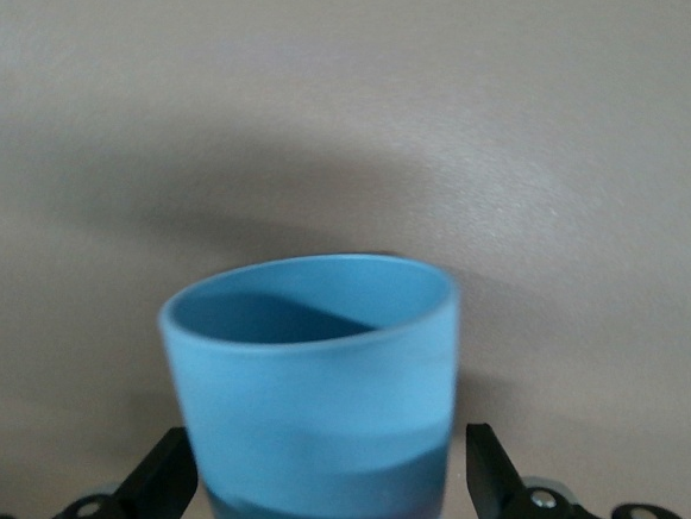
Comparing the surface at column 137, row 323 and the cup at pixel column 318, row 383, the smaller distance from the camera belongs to the cup at pixel column 318, row 383.
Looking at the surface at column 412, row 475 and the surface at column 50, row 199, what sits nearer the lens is the surface at column 412, row 475.
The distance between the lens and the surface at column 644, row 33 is 14cm.
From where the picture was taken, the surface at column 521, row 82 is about 15cm away.
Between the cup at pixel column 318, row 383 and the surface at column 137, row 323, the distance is 9cm.
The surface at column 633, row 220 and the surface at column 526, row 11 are 8cm apart.
